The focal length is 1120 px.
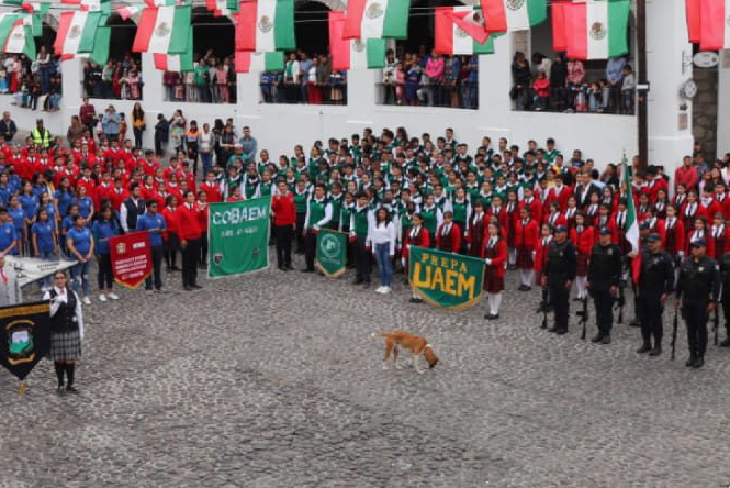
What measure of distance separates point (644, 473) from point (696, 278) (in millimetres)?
3904

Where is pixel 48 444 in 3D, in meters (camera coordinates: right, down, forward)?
(-3.33, 2.12, 11.73)

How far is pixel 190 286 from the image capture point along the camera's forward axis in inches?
729

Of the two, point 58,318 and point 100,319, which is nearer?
point 58,318

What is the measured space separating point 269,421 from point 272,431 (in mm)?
300

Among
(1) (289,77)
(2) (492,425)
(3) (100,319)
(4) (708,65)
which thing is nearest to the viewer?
(2) (492,425)

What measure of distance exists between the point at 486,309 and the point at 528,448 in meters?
5.55

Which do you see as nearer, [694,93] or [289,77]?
[694,93]

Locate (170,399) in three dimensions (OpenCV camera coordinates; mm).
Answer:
(-2266, 1814, 13118)

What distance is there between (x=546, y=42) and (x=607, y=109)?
15.9 ft

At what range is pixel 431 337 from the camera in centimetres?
1598

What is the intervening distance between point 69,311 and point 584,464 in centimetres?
598

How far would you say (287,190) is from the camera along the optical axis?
19.9m

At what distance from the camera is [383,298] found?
18073mm

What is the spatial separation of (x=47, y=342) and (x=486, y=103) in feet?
50.1

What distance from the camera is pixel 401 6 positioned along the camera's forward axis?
19.8 meters

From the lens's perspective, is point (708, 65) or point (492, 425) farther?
point (708, 65)

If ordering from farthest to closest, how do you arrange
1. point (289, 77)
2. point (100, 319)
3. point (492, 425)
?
point (289, 77)
point (100, 319)
point (492, 425)

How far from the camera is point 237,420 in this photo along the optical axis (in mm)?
12485

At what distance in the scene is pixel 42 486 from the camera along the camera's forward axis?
10668mm

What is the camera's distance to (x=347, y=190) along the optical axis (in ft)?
63.8

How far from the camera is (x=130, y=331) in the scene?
52.6 ft

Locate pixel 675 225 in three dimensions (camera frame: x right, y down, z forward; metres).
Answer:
(4.71, -0.31, 18.07)
